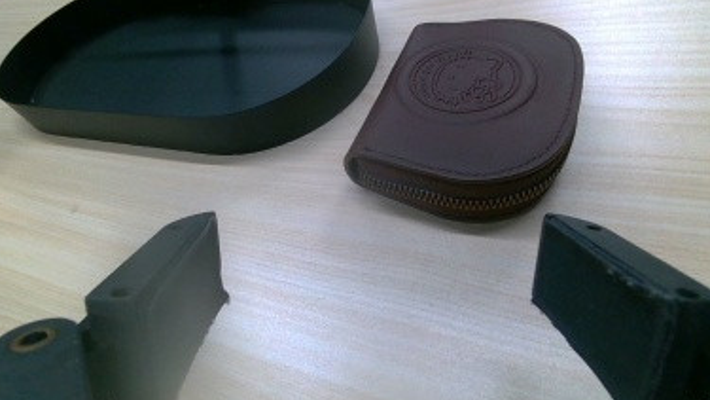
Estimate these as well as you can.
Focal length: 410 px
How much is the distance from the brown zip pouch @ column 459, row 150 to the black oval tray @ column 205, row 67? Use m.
It comes to 0.206 m.
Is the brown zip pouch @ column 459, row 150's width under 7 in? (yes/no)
Yes
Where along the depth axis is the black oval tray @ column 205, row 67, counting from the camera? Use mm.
About 290 mm from the camera.
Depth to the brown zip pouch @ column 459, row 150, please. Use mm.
Close to 161 mm.
